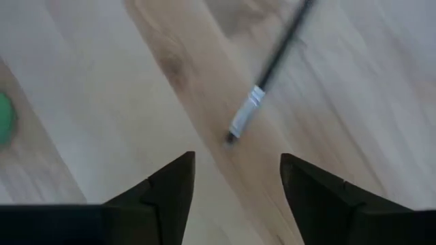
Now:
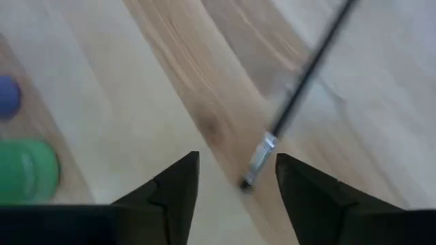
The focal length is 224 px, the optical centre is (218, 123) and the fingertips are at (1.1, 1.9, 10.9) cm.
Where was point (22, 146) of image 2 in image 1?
out of view
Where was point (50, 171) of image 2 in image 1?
[3, 119]
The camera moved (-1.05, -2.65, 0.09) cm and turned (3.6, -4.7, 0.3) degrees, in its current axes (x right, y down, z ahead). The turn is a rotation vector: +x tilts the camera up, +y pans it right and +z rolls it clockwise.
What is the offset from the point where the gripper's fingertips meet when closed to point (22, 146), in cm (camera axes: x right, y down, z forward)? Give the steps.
In image 1: out of view, so can't triangulate
Estimated depth: about 14.3 cm
Right of the camera: about -12.7 cm
Down from the camera: about 1.5 cm
Offset = (right, down, depth) - fingertips = (-12.7, 1.5, 14.3) - (1.1, 1.9, 10.9) = (-13.8, -0.4, 3.4) cm
Between the fingers? no
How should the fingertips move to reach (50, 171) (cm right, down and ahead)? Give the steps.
In image 1: (3, 119)
Lens distortion: small
With the camera's turn undone = (3, 119) rotated by (-3.6, 4.7, -0.3) degrees = (36, 134)
Disparity in y = 134 - 171 = -37 px
Pixels from centre = 134 - 123 = 11 px
Depth = (focal length * move down - pixels from centre * move ahead) / disparity = (224 * (-2.65) - 11 * 0.09) / (-37) = (-593.6 - 0.99) / (-37) = -594.59 / (-37) = 16.1 cm
Right of the camera = (x - centre x) * depth / focal length = (50 - 218) * 16.1 / 224 = -12.1 cm
Down from the camera = (y - centre y) * depth / focal length = (171 - 123) * 16.1 / 224 = 3.5 cm
Offset = (right, down, depth) - fingertips = (-12.1, 3.5, 16.1) - (1.1, 1.9, 10.9) = (-13.2, 1.6, 5.2) cm
Between the fingers? no
